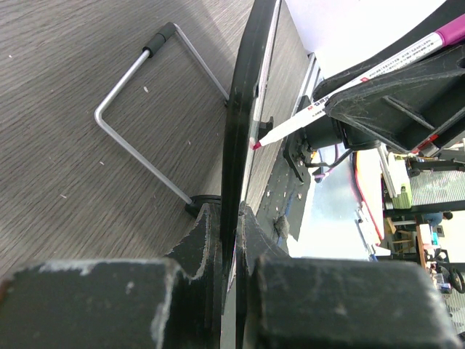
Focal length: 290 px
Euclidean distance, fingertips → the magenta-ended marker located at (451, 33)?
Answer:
Approx. 17.0 centimeters
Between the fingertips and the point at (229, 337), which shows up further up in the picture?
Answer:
The fingertips
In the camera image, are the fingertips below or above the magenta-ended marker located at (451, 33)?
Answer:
Below
